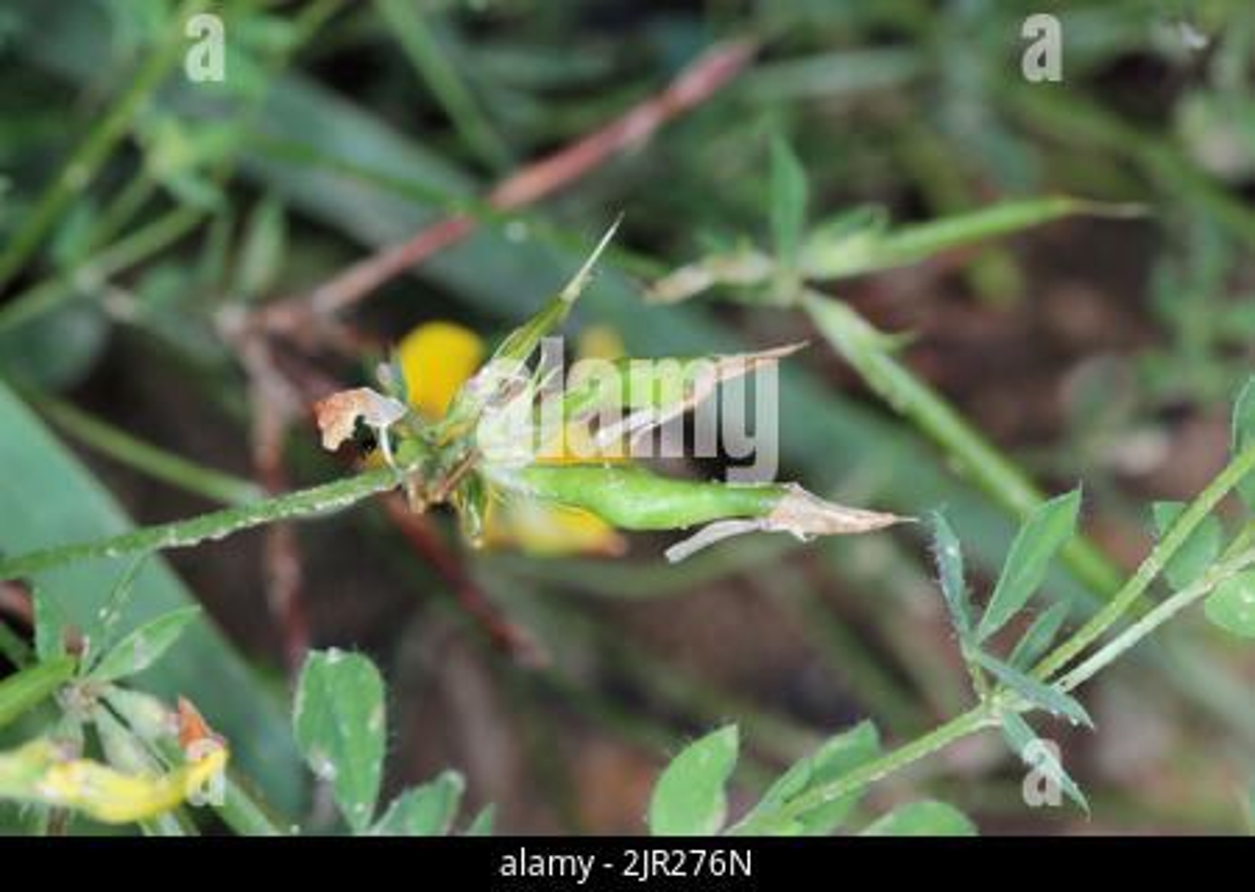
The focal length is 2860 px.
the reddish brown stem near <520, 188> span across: 2 millimetres
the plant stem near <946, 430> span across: 2 millimetres
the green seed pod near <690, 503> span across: 3 millimetres
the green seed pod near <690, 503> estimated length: 17 millimetres
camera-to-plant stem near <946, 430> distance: 165 millimetres
